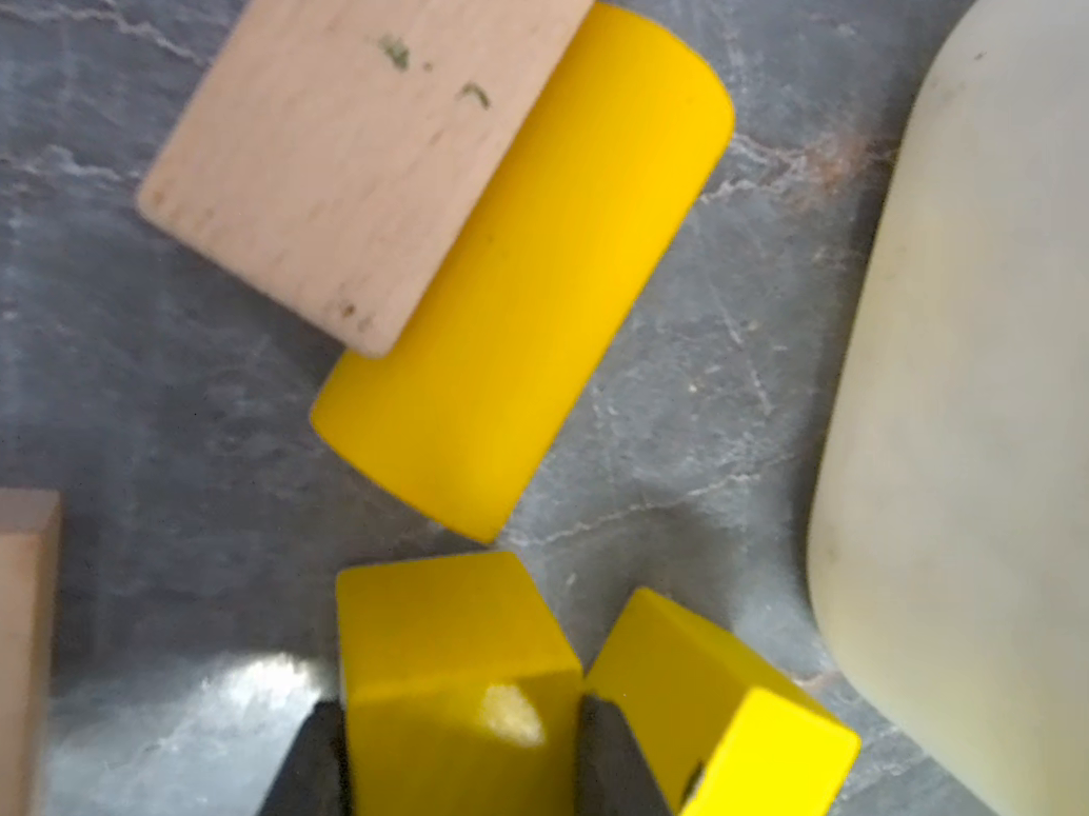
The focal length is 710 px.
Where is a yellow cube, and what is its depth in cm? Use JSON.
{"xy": [459, 658], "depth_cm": 8.8}
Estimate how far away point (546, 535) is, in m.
0.12
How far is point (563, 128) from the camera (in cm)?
8.4
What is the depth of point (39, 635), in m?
0.09
